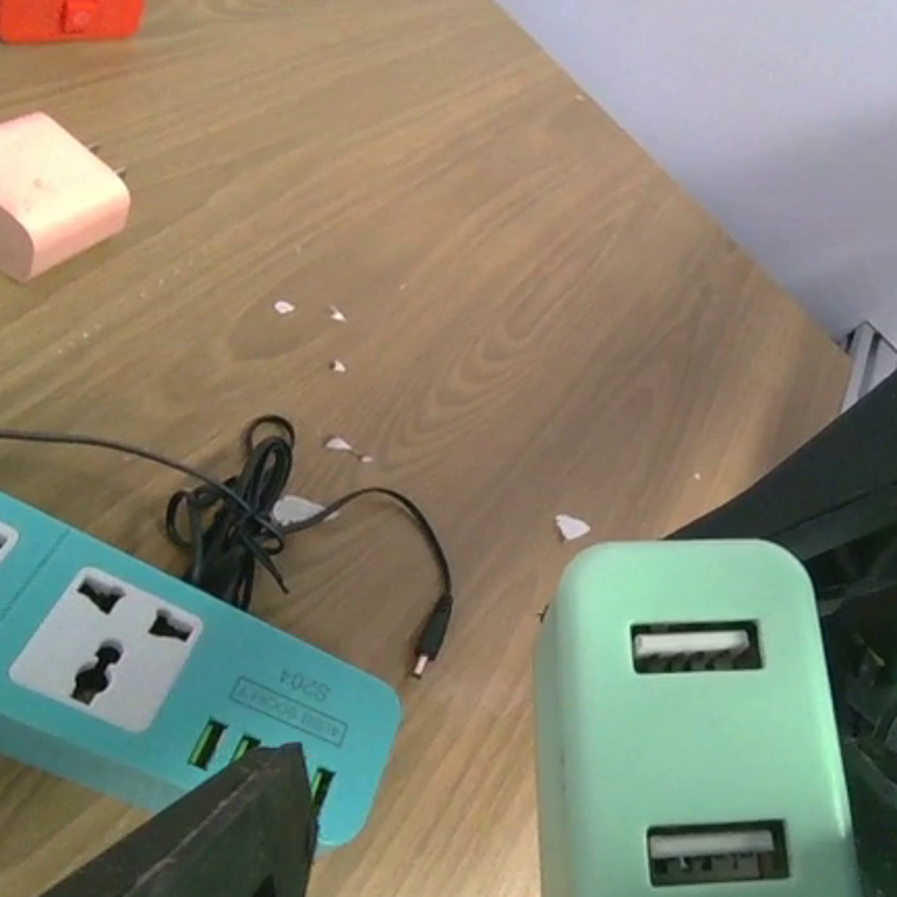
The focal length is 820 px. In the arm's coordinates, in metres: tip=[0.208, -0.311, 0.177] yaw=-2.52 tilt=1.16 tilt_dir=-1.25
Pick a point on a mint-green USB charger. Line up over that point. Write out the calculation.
Mint-green USB charger: at (699, 866)
Where the gripper would land: (562, 793)
Gap right in the image ≈ -0.001 m
Gap up in the image ≈ -0.013 m
Image right, in the arm's axes = (cos(yaw), sin(yaw)) = (cos(-2.52), sin(-2.52)) = (-0.813, -0.582)
Image up, in the arm's axes = (-sin(yaw), cos(yaw)) = (0.582, -0.813)
Move = gap right · image right + gap up · image up = -0.001 · (-0.813, -0.582) + (-0.013) · (0.582, -0.813) = (-0.007, 0.011) m
New position = tip + move = (0.208, -0.311) + (-0.007, 0.011) = (0.201, -0.300) m
Distance to move = √((-0.007)² + 0.011²) = 0.013 m
Lined up to begin with (within 0.02 m)? 0.013 < 0.02, so yes
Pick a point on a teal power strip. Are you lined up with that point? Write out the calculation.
Teal power strip: at (50, 649)
Where the gripper would land: (562, 793)
Gap right in the image ≈ -0.055 m
Gap up in the image ≈ 0.057 m
Image right, in the arm's axes = (cos(yaw), sin(yaw)) = (cos(-2.52), sin(-2.52)) = (-0.813, -0.582)
Image up, in the arm's axes = (-sin(yaw), cos(yaw)) = (0.582, -0.813)
Move = gap right · image right + gap up · image up = -0.055 · (-0.813, -0.582) + 0.057 · (0.582, -0.813) = (0.078, -0.014) m
New position = tip + move = (0.208, -0.311) + (0.078, -0.014) = (0.286, -0.325) m
Distance to move = √(0.078² + (-0.014)²) = 0.079 m
Lined up (within 0.02 m)? 0.079 ≥ 0.02, so no
